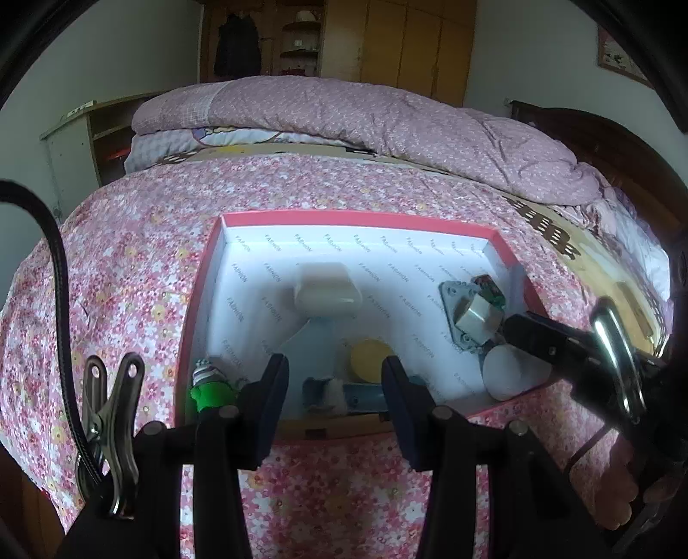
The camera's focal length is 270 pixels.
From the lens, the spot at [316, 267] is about 0.192m away.
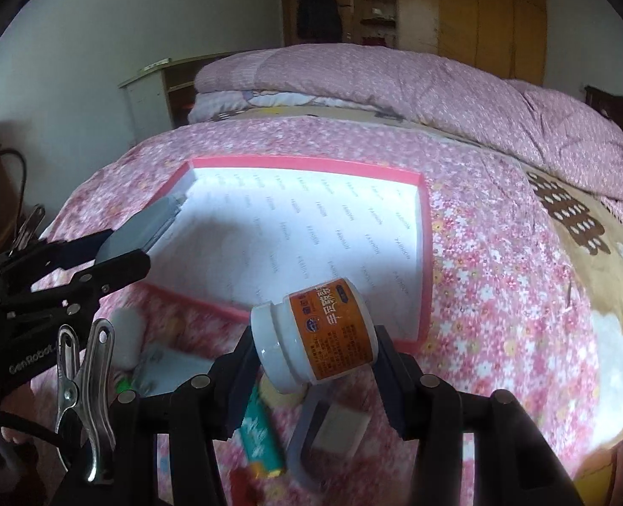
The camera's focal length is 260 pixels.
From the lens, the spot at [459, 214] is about 0.228m away.
